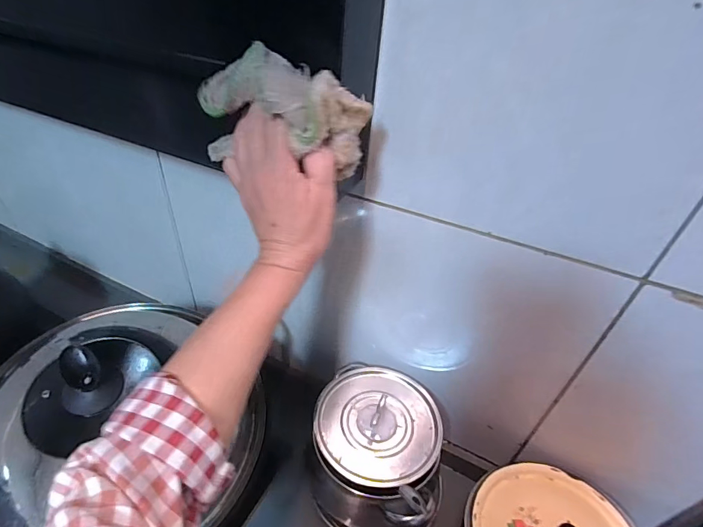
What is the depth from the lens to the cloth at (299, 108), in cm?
34.6
